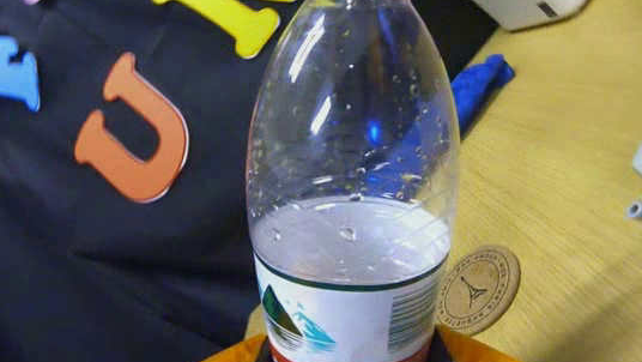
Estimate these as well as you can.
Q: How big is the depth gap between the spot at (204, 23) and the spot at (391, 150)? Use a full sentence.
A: The camera's distance to the spot at (204, 23) is greater than its distance to the spot at (391, 150) by 21.4 in.
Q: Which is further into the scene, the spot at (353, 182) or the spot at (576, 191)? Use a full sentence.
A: Of the pair the spot at (353, 182) and the spot at (576, 191), the one farther out is the spot at (576, 191).
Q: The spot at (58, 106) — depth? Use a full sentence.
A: The spot at (58, 106) appears at a camera distance of 27.9 in.
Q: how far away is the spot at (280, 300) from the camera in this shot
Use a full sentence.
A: The depth at the spot at (280, 300) is 4.0 in.
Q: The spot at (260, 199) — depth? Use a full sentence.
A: The camera sees the spot at (260, 199) at a depth of 3.9 in.
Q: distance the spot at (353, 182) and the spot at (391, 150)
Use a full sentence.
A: Between the spot at (353, 182) and the spot at (391, 150), the distance is 0.5 in.
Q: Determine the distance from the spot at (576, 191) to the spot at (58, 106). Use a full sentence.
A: The spot at (576, 191) and the spot at (58, 106) sit about 37.5 in from each other.
